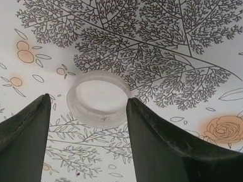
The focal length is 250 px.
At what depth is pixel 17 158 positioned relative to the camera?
0.082 meters

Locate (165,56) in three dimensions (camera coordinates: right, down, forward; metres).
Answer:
(0.025, -0.020, 0.146)

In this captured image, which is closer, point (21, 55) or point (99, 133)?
point (21, 55)

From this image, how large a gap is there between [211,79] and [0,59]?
0.439ft

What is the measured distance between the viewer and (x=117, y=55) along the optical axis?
148mm

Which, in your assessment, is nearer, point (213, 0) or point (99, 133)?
point (213, 0)

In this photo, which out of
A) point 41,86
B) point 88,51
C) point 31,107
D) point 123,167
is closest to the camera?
point 31,107

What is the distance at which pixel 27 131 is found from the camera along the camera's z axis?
93 millimetres

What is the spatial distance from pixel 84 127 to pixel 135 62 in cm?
7.0

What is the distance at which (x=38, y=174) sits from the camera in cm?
11.5

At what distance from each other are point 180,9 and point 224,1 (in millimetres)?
21

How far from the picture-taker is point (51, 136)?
19.9cm

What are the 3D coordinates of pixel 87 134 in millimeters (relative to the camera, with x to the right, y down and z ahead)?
(-27, 33, 193)

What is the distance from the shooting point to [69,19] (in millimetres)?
135

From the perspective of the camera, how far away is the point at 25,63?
156mm

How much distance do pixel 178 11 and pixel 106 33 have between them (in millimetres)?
40

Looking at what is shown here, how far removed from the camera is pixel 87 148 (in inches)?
8.03
